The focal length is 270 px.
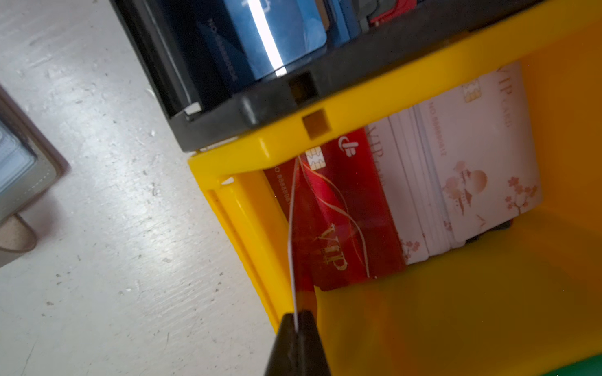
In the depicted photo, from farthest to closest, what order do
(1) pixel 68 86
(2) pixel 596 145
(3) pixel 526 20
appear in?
(1) pixel 68 86, (2) pixel 596 145, (3) pixel 526 20

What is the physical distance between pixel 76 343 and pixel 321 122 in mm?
218

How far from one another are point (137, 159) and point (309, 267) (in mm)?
113

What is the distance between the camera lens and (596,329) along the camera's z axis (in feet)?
0.343

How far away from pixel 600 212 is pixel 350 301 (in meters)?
0.125

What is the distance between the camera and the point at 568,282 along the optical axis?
0.401ft

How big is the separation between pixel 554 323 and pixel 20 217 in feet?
0.872

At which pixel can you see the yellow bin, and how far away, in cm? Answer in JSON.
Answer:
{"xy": [472, 350], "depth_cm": 11.5}

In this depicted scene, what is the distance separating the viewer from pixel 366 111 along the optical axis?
0.074m

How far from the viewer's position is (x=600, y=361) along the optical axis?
0.105 m

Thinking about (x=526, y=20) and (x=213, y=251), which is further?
(x=213, y=251)

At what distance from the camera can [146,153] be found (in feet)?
0.494

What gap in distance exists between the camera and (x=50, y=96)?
0.139 m

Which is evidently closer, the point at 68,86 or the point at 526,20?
the point at 526,20

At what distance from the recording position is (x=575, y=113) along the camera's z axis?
12.0 centimetres

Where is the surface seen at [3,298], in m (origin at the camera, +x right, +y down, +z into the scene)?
(-0.184, 0.064, 0.171)

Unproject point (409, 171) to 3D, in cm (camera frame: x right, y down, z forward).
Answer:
(5.7, -0.8, 14.4)

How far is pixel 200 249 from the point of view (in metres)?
0.169
